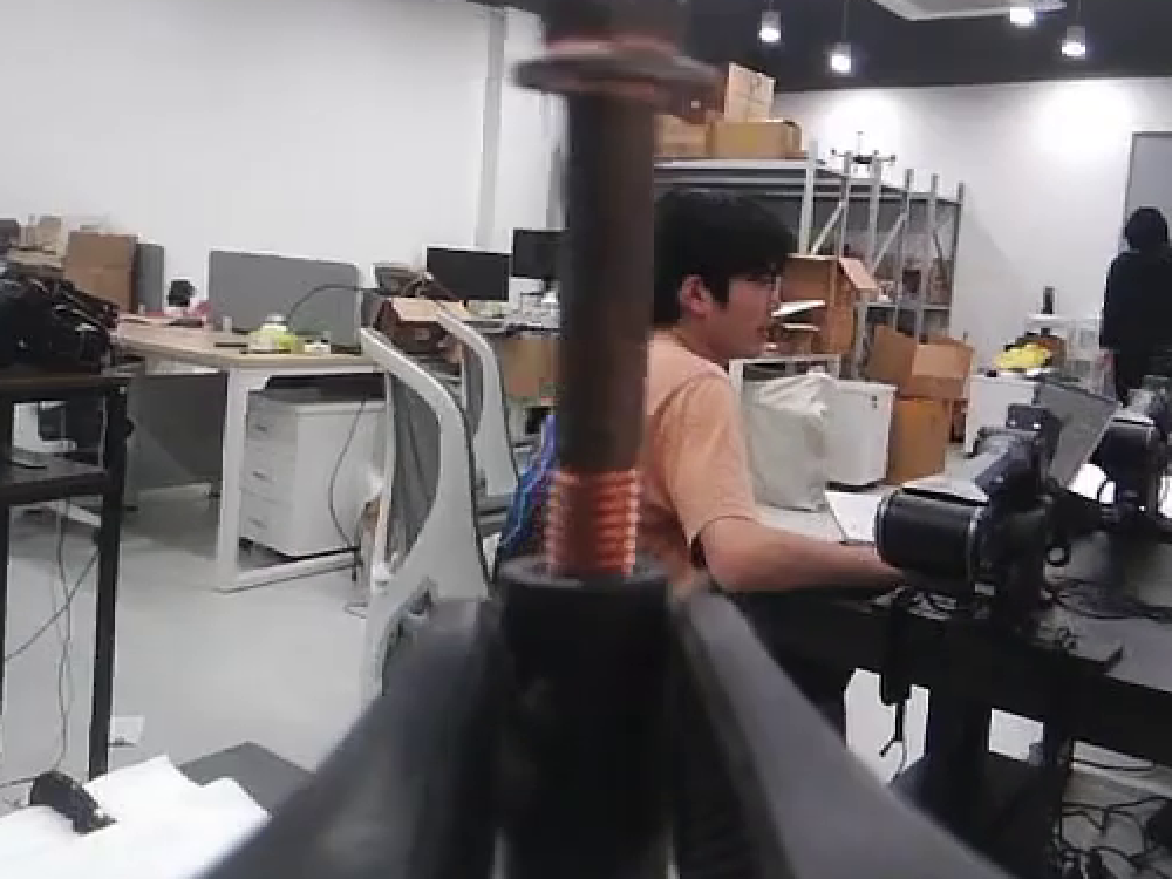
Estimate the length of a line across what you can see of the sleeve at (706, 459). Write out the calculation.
Actual size ≈ 11.9 cm
Endpoints: (656, 468), (746, 453)
Apparent size = √((746 − 656)² + (468 − 453)²) = 91 px
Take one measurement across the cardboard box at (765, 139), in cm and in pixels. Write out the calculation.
Actual size ≈ 50.7 cm
Endpoints: (711, 139), (800, 139)
Apparent size = 800 − 711 = 89 px
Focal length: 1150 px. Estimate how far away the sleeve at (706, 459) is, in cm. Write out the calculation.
Depth = focal length × actual size / apparent size = 1150 × 11.9 / 91 = 150.4 cm
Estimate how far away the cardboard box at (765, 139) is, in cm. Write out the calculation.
Depth = focal length × actual size / apparent size = 1150 × 50.7 / 89 = 655.1 cm
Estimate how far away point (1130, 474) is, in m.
1.752
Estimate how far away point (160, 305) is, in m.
4.937
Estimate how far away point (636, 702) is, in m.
0.116
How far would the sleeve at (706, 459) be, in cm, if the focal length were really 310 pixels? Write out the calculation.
Depth = focal length × actual size / apparent size = 310 × 11.9 / 91 = 40.5 cm
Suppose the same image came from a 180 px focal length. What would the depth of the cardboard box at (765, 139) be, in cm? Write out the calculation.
Depth = focal length × actual size / apparent size = 180 × 50.7 / 89 = 102.5 cm
